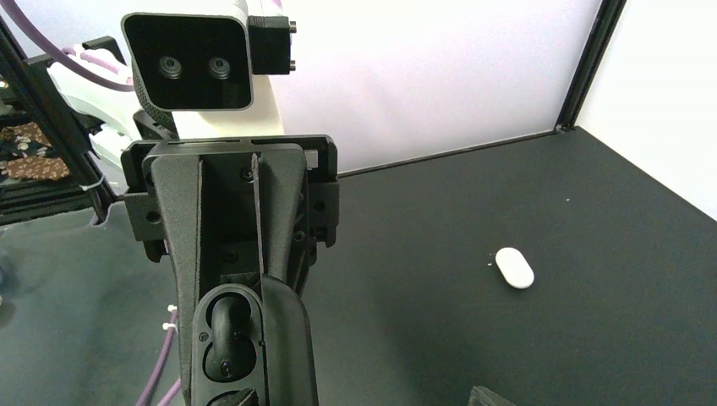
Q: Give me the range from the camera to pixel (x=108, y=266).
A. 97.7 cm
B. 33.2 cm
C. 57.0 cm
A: C
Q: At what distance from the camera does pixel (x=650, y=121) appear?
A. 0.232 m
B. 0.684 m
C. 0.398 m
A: B
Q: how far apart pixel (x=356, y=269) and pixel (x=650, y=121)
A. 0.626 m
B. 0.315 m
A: A
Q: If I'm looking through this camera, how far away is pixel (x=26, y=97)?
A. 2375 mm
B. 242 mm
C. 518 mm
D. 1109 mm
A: C
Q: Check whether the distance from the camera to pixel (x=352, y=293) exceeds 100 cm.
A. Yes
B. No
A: B
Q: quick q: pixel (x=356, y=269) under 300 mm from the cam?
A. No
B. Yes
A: A
